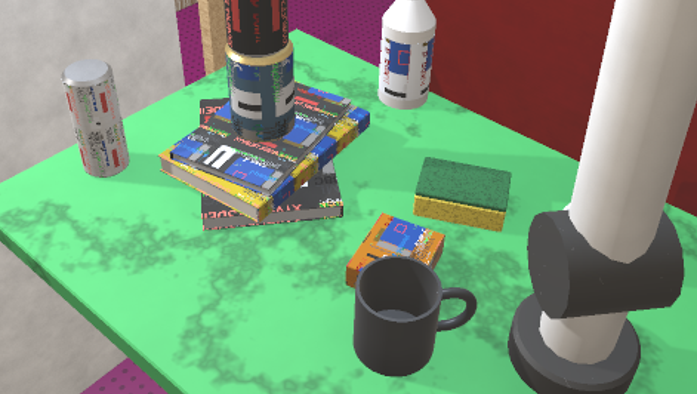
**Give me the range from the camera to the bottle at 407,48. Measure in centimetres.**
93.2 cm

**What distance is there between the sponge at 462,194 and the bottle at 407,48, in centimetres?**
22.3 cm

**Which object lies further away from the lens, the point at 212,150 or the point at 647,37?**
the point at 212,150

**Need the closer of the point at 453,178 and the point at 386,108 to the camera.**
the point at 453,178

**Give me the depth of the book at 262,157. Measure in centimetres.**
83.2 cm

**Judge whether the sponge at 462,194 lies more than 190 cm away from the camera.**
no

**What's the depth to the point at 364,181, in centimetres?**
88.6 cm

